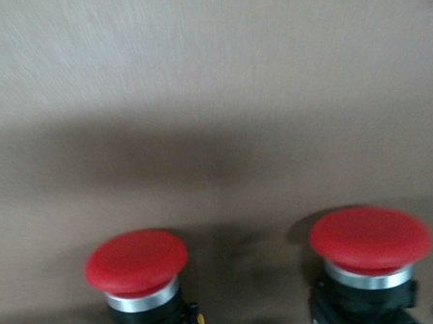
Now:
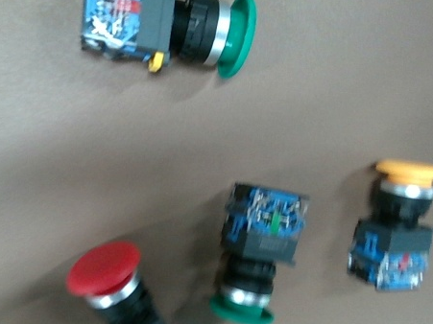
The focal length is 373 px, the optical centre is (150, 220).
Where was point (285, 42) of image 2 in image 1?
out of view
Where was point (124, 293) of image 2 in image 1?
[396, 280]
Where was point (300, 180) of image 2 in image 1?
out of view
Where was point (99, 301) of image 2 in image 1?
[359, 281]
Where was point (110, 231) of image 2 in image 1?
[359, 193]
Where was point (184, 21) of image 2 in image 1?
out of view
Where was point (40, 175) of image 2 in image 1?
[303, 96]
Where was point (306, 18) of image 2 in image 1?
out of view
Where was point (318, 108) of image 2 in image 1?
out of view
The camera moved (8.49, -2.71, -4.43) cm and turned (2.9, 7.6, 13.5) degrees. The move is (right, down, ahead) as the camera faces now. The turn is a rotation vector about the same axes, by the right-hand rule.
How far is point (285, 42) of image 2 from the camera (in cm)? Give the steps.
In image 1: out of view, so can't triangulate
Estimated depth ~ 20.9 cm
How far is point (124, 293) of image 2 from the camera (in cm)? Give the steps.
In image 1: (396, 280)
Lens distortion: small
Without the rotation = (396, 280) rotated by (-2.9, -7.6, -13.5) degrees = (340, 244)
Shift in x = 340 - 124 = 216 px
Pixels from centre = 340 - 150 = 190 px
Depth = (focal length * move right - pixels from centre * move ahead) / shift = (373 * 8.49 - 190 * (-4.43)) / 216 = (3166.77 - (-841.7)) / 216 = 4008.47 / 216 = 18.6 cm
